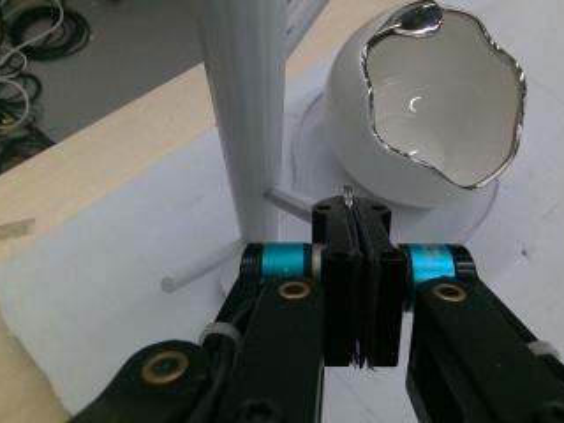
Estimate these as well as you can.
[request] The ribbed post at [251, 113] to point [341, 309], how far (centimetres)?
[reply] I get 5.5 cm.
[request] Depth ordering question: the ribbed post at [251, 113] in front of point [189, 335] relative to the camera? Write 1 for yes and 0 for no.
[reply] 1
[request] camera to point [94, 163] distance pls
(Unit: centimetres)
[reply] The depth is 32.3 cm.
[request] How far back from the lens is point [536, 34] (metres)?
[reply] 0.390 m or so.
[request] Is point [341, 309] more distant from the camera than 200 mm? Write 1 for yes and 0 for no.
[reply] 0
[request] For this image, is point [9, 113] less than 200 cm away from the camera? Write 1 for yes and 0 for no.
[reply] 1
